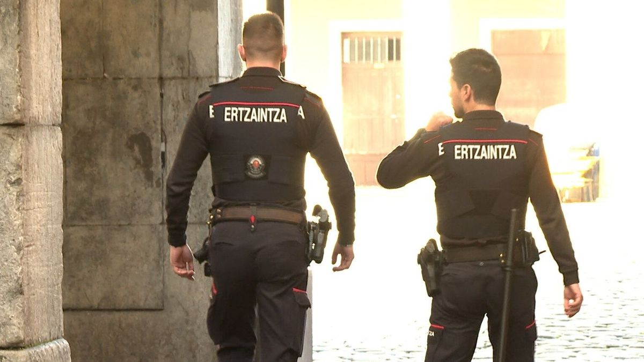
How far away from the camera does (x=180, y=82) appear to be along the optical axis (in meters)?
13.7

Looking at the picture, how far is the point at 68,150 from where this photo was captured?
14.1 metres

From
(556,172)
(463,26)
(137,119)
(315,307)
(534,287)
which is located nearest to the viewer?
(534,287)

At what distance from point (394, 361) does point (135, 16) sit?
2.96 meters

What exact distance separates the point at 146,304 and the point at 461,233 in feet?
15.8

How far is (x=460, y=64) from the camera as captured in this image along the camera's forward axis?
966cm

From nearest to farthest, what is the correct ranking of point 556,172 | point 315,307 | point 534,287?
1. point 534,287
2. point 315,307
3. point 556,172

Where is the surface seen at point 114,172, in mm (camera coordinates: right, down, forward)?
(-1122, -44, 14023)

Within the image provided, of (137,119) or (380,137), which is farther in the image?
(380,137)

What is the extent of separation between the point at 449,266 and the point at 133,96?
4796 mm

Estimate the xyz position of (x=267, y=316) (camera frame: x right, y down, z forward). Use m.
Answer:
(-0.21, 0.53, 10.13)

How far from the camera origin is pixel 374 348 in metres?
16.5

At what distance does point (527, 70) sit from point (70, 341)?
39.0 meters

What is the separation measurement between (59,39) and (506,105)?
141 feet

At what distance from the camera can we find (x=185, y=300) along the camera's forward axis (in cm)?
1385

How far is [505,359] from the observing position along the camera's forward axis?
9.42 meters

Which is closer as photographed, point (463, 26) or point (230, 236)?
point (230, 236)

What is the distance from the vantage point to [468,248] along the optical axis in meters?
9.38

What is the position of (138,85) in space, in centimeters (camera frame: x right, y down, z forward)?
(-98, -51, 1386)

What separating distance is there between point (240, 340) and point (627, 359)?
545cm

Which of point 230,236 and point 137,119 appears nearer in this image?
point 230,236

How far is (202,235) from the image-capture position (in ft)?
44.8

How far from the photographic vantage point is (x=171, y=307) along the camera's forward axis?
13.9m
